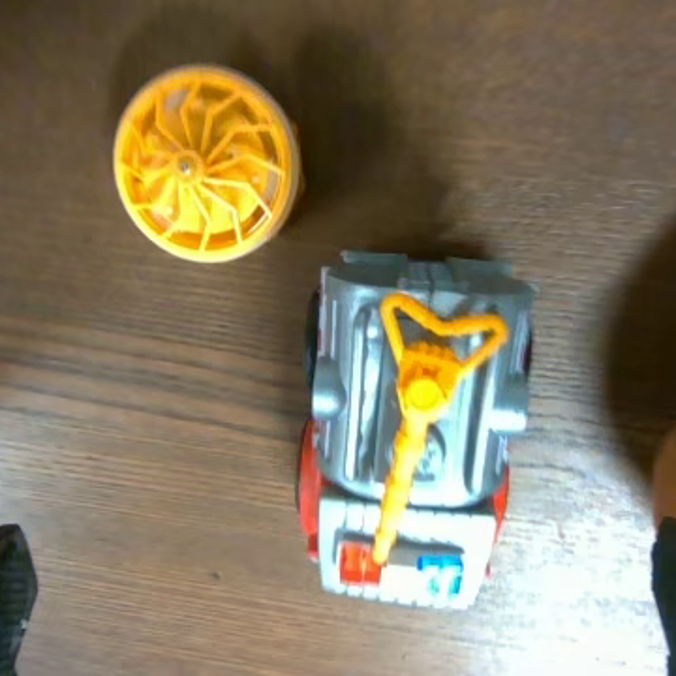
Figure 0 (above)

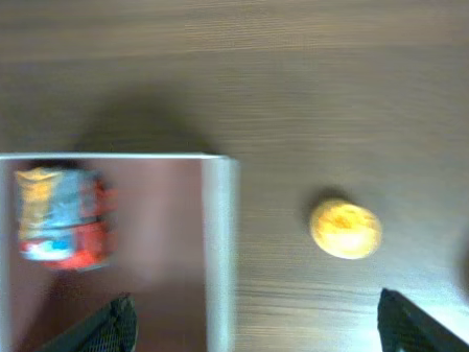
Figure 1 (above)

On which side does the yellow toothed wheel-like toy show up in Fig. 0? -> Left
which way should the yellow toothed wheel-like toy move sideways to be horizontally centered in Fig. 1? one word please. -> Left
